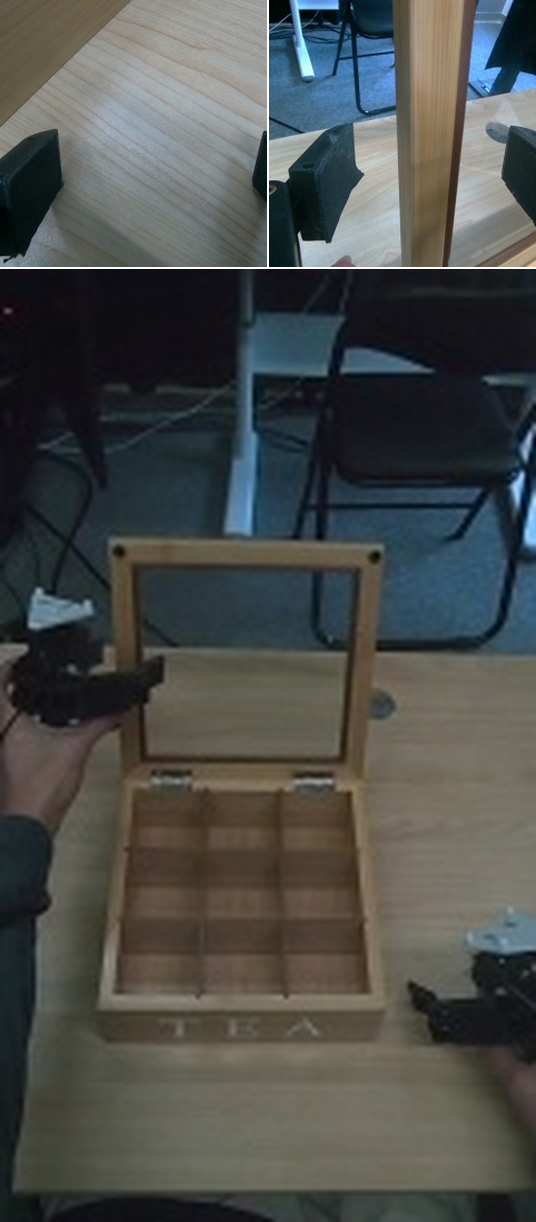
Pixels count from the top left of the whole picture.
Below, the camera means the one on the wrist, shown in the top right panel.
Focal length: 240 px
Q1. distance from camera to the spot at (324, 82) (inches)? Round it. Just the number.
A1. 53

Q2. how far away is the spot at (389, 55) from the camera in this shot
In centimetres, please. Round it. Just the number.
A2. 165

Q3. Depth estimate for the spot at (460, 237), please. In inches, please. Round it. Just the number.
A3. 10

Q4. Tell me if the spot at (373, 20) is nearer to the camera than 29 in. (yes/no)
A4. no

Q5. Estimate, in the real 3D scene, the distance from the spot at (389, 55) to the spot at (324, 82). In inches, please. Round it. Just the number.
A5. 21

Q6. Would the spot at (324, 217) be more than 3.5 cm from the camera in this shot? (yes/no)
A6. yes

